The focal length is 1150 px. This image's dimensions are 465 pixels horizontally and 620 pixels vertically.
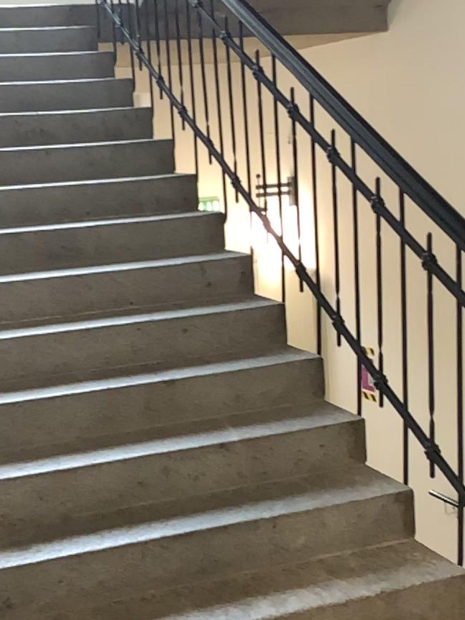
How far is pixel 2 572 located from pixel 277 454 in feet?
3.13

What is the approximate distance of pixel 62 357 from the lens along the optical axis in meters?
3.84

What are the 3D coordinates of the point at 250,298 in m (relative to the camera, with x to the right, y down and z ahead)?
(0.07, -0.04, 4.33)

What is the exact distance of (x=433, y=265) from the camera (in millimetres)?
3349

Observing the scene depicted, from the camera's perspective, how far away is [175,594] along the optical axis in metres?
3.04

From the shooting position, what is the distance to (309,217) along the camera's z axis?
4.08m

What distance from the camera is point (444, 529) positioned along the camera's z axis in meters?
3.41

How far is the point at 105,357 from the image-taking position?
12.7 ft

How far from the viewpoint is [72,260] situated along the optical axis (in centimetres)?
436

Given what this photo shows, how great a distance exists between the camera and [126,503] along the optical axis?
3.31 metres

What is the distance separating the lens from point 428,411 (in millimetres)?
3425

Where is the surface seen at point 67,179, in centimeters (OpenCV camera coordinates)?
(-69, -55, 483)

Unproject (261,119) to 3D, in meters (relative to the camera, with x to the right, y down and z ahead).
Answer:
(0.11, -0.74, 4.50)
